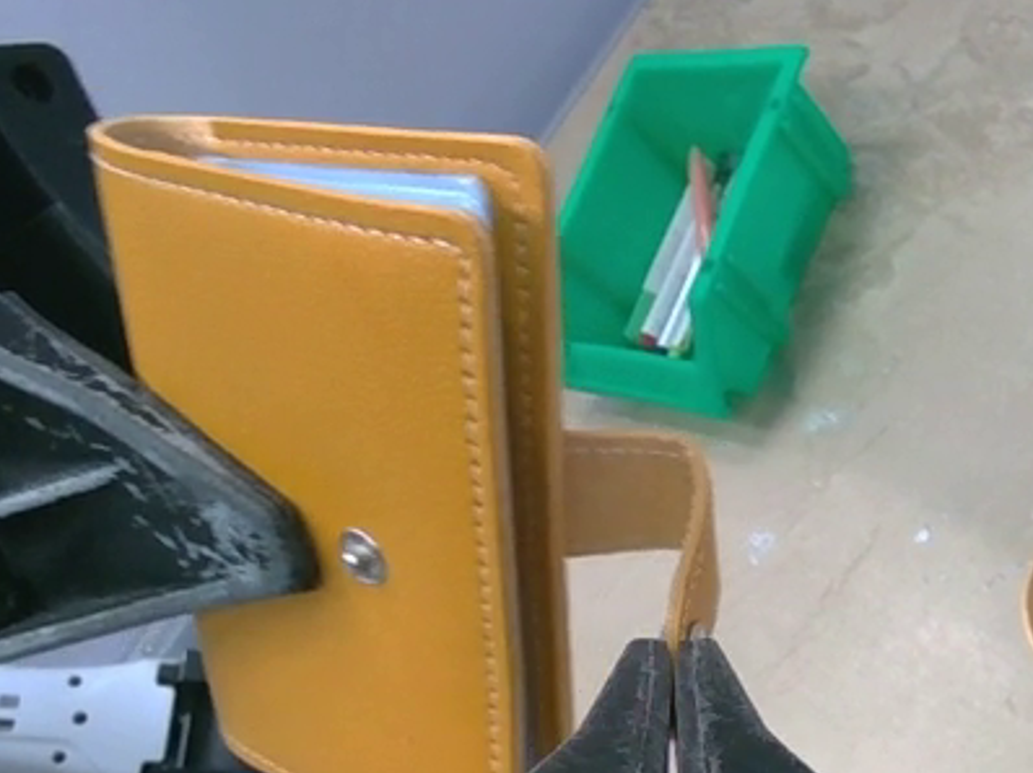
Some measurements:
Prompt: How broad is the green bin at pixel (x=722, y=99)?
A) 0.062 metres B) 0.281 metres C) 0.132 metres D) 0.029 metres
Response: C)

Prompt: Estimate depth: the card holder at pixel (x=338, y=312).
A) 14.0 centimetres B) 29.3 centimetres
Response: A)

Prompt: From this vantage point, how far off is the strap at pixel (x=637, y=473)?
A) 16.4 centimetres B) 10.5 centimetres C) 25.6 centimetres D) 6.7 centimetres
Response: A)

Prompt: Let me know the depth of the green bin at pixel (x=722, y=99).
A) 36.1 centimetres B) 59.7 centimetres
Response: B)

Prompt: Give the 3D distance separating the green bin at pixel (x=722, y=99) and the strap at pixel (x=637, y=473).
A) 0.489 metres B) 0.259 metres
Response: A)

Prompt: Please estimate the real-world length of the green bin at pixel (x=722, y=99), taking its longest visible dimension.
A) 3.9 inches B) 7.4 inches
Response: B)

